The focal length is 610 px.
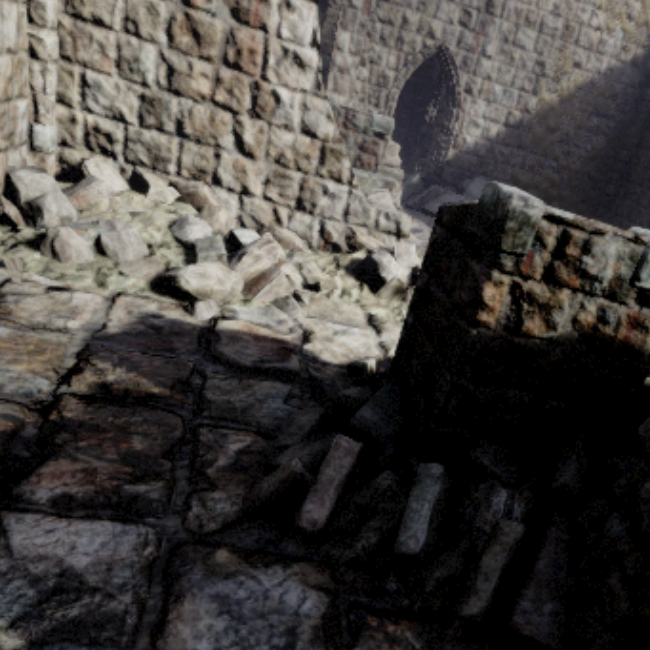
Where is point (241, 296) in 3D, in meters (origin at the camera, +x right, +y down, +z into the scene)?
(-0.94, -0.26, 7.33)

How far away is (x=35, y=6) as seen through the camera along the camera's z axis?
25.5ft

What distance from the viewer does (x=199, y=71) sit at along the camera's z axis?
27.4 feet

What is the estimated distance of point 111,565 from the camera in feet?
9.92

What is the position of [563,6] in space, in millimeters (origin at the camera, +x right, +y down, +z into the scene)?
(6503, -8323, 17723)

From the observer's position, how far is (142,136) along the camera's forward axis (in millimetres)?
8566

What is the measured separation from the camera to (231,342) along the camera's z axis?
6.09 m

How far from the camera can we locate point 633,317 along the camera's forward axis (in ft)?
11.9

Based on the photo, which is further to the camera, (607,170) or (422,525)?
(607,170)

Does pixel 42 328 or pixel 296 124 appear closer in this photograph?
pixel 42 328

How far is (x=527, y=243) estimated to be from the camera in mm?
3403

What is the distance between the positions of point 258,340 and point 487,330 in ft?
10.3

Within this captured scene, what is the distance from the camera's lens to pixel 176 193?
28.4 ft

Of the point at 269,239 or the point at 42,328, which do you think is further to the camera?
the point at 269,239

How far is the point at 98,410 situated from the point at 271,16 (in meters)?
5.79

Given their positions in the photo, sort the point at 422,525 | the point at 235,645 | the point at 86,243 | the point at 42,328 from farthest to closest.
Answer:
the point at 86,243
the point at 42,328
the point at 422,525
the point at 235,645

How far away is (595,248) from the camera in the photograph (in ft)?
11.4

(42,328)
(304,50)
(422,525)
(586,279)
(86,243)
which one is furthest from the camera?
(304,50)

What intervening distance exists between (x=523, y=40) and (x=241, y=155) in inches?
493

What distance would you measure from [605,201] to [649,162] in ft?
5.70

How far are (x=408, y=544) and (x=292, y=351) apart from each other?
320 cm

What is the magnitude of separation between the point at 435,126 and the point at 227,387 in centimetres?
2134

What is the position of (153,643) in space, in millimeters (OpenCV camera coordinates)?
(-777, 1450, 2622)
